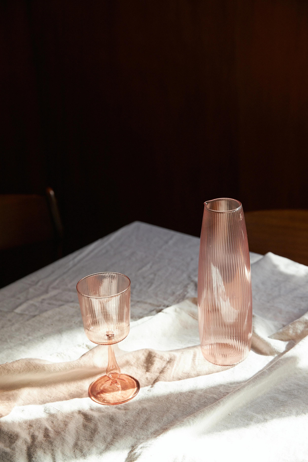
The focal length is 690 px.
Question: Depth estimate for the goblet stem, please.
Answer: Around 106.5 cm

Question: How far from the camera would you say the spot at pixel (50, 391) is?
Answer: Around 105.2 cm

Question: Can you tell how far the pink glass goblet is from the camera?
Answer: Around 102.9 cm

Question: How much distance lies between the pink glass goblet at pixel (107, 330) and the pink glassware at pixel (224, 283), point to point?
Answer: Around 18.9 cm

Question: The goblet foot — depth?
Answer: Around 104.7 cm

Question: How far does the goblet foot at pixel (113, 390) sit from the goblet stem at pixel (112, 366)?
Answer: Around 3.7 cm

